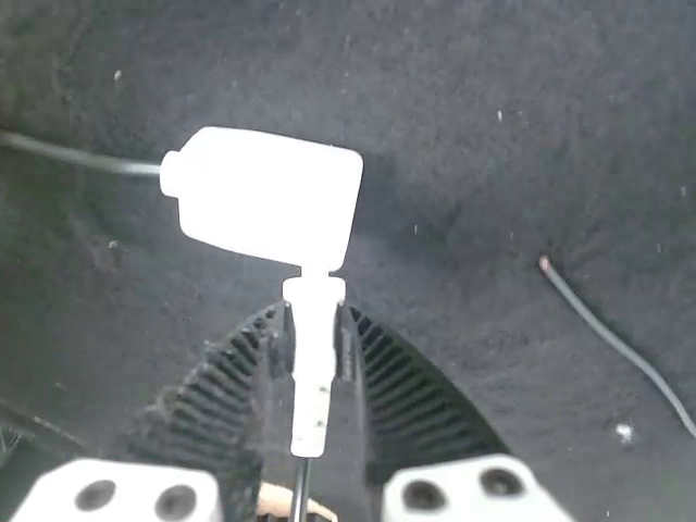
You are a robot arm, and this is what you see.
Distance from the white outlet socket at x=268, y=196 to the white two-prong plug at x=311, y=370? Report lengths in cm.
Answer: approx. 4.6cm
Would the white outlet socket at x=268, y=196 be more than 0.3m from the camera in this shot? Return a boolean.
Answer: false
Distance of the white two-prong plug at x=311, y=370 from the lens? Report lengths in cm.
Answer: approx. 12.5cm
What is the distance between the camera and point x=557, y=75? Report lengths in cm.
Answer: approx. 12.4cm
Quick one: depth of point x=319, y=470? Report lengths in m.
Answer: approx. 0.240m
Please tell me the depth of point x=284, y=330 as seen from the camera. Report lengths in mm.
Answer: approx. 121mm
